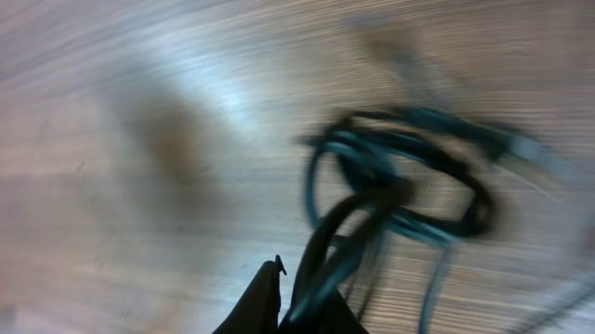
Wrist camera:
the depth at point (561,80)?
A. 93 mm B. 436 mm C. 201 mm

C. 201 mm

the depth at point (391,136)?
A. 439 mm B. 78 mm C. 139 mm D. 247 mm

D. 247 mm

the depth at point (561,195)?
A. 213 mm B. 413 mm C. 110 mm

A. 213 mm

the depth at point (501,70)?
A. 101 mm B. 447 mm C. 940 mm D. 212 mm

D. 212 mm

the depth at point (453,26)?
A. 68 mm B. 389 mm C. 122 mm D. 218 mm

D. 218 mm

the depth at point (71,257)?
A. 927 mm B. 1961 mm C. 438 mm

C. 438 mm

Estimate how far from the lens point (400,292) is.
A. 269 mm B. 135 mm

A. 269 mm

Determine the distance from point (391,136) to point (501,70).
A. 42 mm B. 88 mm

B. 88 mm

